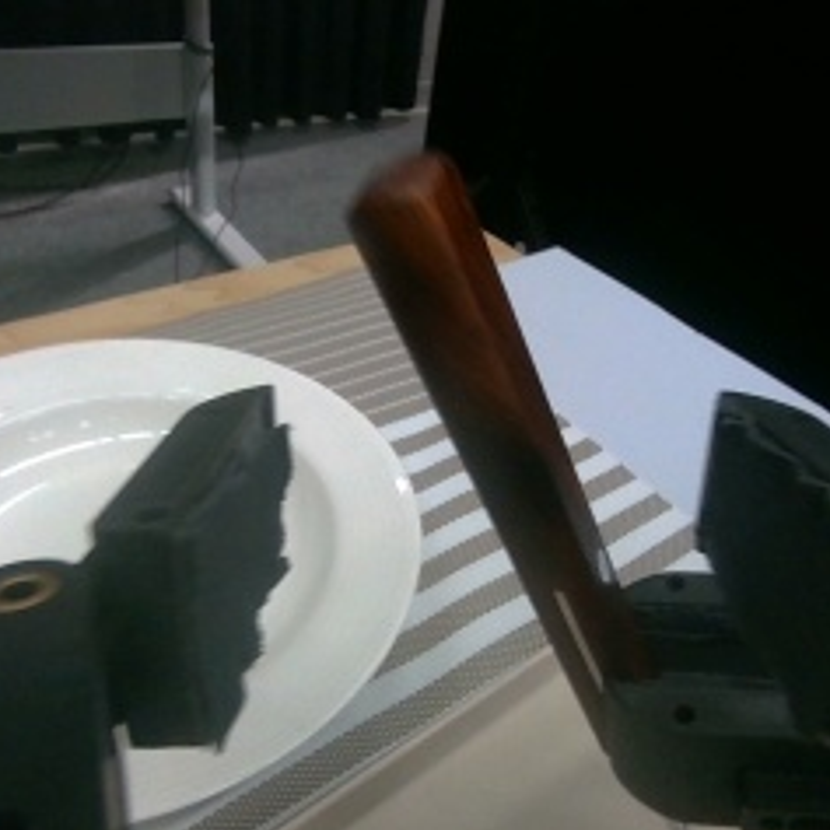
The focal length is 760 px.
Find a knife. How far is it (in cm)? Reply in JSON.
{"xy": [411, 215], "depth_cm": 7.8}
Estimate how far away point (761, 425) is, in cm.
8.9
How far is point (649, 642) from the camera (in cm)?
12.1
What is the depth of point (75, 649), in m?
0.061
